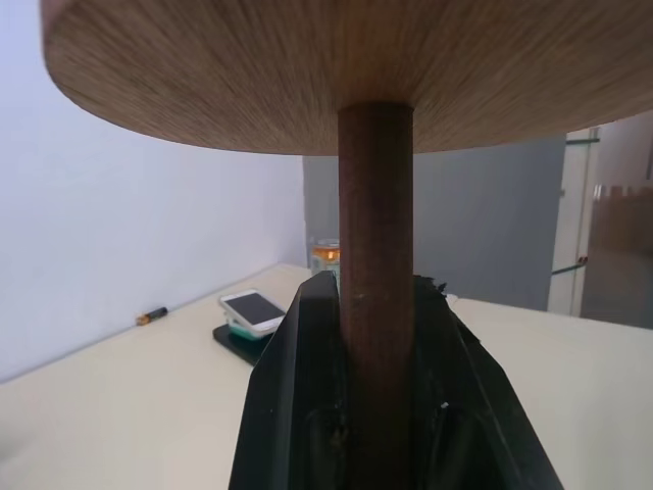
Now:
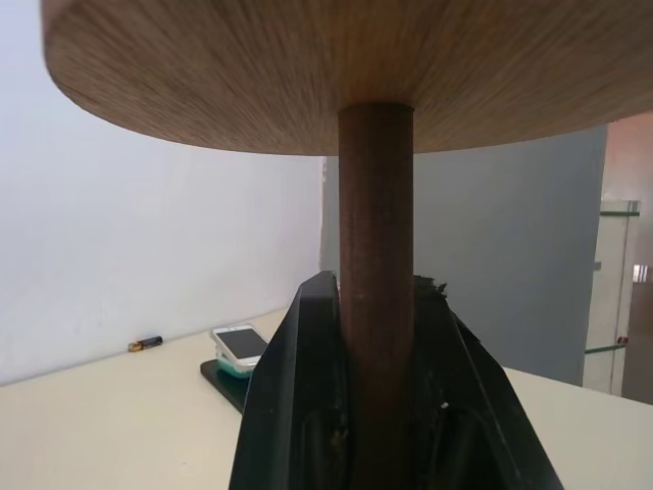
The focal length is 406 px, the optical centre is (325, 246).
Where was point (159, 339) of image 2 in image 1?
[164, 310]
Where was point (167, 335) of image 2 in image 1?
[171, 305]
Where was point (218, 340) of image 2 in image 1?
[228, 307]
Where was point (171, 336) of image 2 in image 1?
[175, 305]
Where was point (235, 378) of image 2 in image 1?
[248, 340]
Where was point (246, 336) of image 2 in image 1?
[253, 300]
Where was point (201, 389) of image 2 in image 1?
[214, 353]
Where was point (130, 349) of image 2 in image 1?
[138, 323]
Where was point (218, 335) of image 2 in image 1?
[227, 302]
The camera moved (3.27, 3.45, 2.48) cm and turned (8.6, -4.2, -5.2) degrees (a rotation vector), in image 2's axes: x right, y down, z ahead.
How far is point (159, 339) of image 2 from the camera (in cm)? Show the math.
Same point in image 1: (164, 310)
Lens distortion: small
Without the rotation = (164, 310) rotated by (-8.6, 4.2, 5.2) degrees = (185, 358)
Shift in x = 185 - 159 = 26 px
Pixels from centre = 185 - 325 = -140 px
Depth = (focal length * move right - pixels from centre * move ahead) / shift = (406 * 3.27 - (-140) * 2.48) / 26 = (1327.62 - (-347.2)) / 26 = 1674.82 / 26 = 64.4 cm
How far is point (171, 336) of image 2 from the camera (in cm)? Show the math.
Same point in image 1: (175, 305)
Lens distortion: small
Without the rotation = (175, 305) rotated by (-8.6, 4.2, 5.2) degrees = (196, 354)
Shift in x = 196 - 171 = 25 px
Pixels from centre = 196 - 325 = -129 px
Depth = (focal length * move right - pixels from centre * move ahead) / shift = (406 * 3.27 - (-129) * 2.48) / 25 = (1327.62 - (-319.92)) / 25 = 1647.54 / 25 = 65.9 cm
